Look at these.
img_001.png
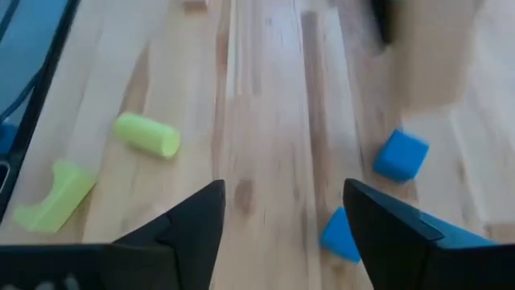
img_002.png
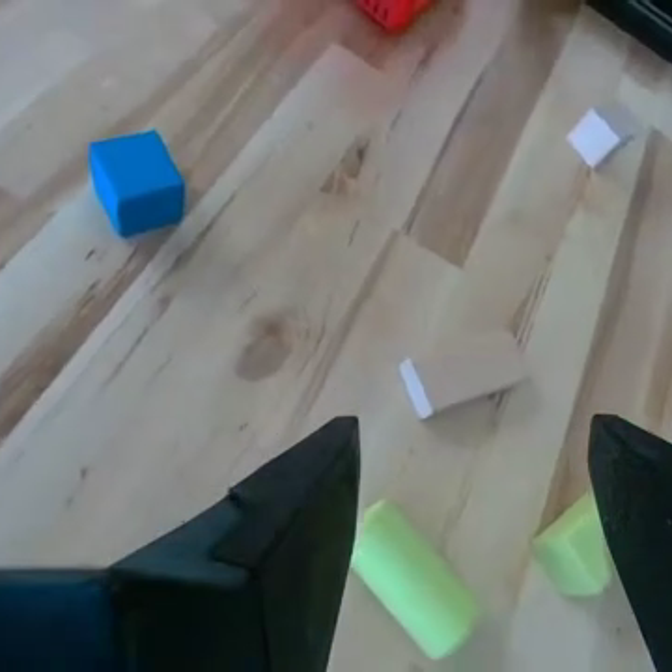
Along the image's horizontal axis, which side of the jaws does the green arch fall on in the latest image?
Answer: right
